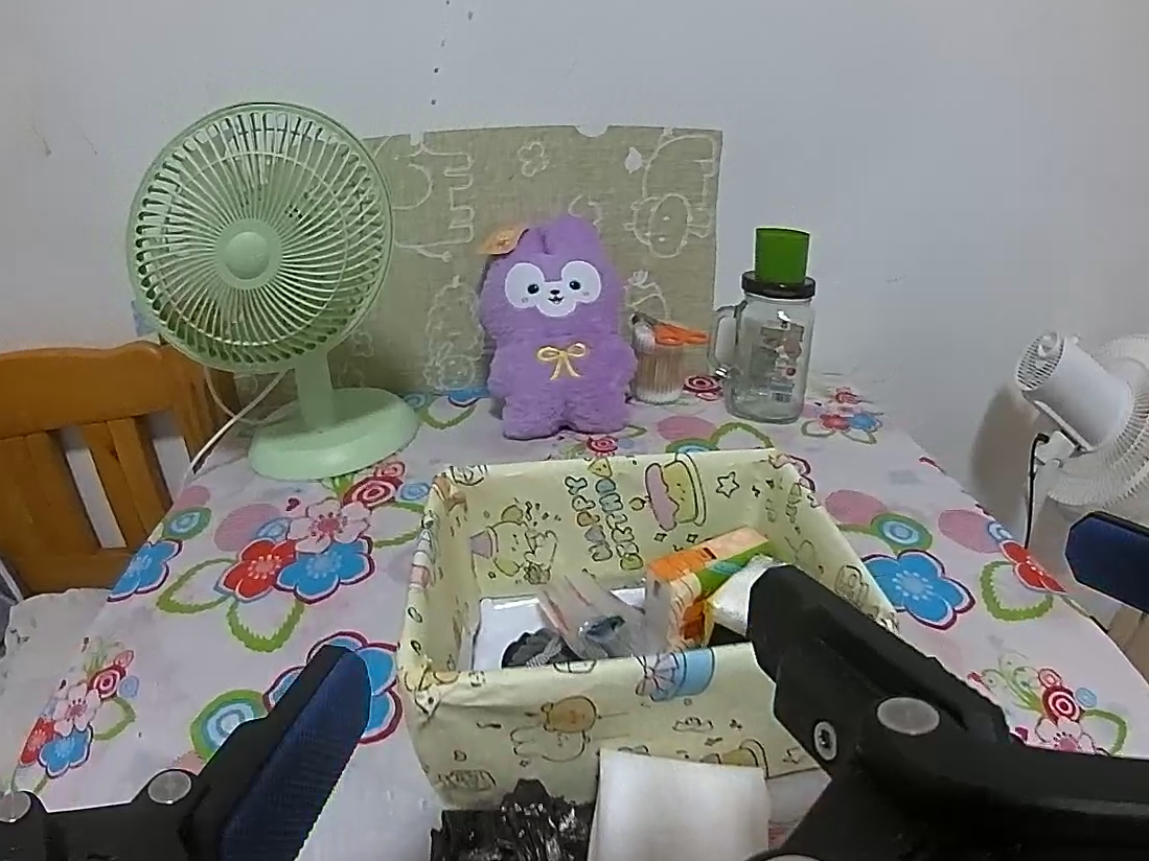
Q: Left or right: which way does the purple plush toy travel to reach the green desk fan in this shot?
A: Left.
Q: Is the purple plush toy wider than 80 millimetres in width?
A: Yes.
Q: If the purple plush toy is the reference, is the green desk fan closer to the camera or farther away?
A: Closer.
